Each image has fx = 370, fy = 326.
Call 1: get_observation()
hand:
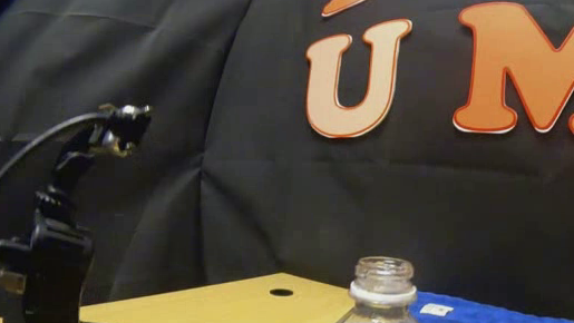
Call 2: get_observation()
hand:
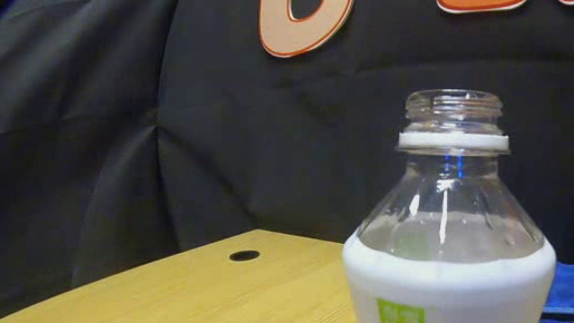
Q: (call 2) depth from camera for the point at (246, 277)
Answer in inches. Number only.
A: 17.4
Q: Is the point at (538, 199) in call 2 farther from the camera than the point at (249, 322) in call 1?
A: No.
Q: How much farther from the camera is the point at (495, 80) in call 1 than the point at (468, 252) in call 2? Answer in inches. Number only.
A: 15.6
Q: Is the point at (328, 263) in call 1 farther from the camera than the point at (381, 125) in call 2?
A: Yes.
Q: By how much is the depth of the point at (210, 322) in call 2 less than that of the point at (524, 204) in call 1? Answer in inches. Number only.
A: 3.2
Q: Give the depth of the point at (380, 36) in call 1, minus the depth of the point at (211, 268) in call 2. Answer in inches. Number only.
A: 6.0
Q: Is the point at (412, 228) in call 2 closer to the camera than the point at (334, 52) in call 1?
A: Yes.
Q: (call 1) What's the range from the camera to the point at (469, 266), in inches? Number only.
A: 18.1
